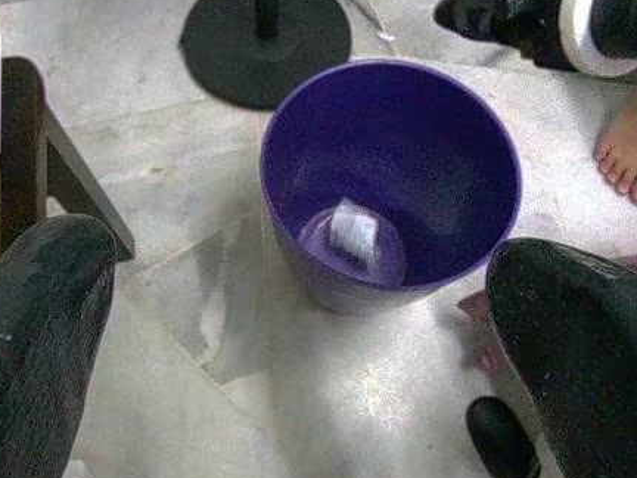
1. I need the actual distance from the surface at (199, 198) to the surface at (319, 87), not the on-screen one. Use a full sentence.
distance from the surface at (199, 198) to the surface at (319, 87) is roughly 30.6 cm
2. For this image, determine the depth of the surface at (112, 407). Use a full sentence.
The camera sees the surface at (112, 407) at a depth of 78.2 cm.
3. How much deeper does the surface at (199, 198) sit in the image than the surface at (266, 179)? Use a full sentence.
The distance from the camera to the surface at (199, 198) exceeds that to the surface at (266, 179) by 27.9 cm.
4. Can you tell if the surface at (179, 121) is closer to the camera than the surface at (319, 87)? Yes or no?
No.
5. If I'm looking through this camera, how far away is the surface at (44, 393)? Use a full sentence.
The surface at (44, 393) sits 6.9 cm from the camera.
